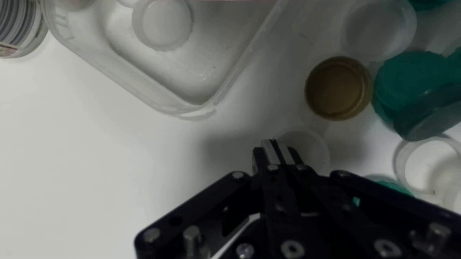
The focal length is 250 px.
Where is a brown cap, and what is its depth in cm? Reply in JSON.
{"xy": [338, 88], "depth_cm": 15.9}
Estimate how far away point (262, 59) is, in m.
0.168
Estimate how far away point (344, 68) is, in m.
0.158
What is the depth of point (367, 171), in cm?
16.3
